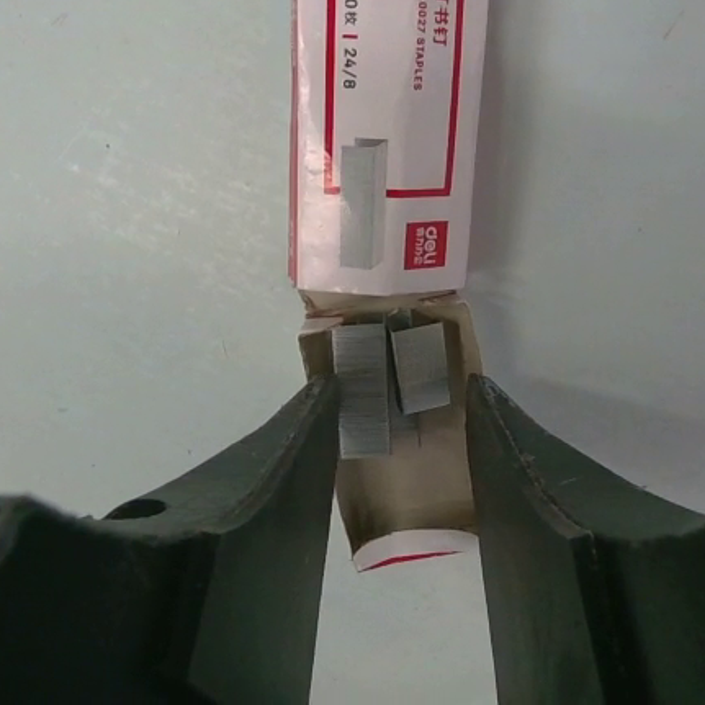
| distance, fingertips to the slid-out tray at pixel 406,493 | 3 cm |
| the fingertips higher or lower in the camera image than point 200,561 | higher |
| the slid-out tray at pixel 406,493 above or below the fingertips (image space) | below |
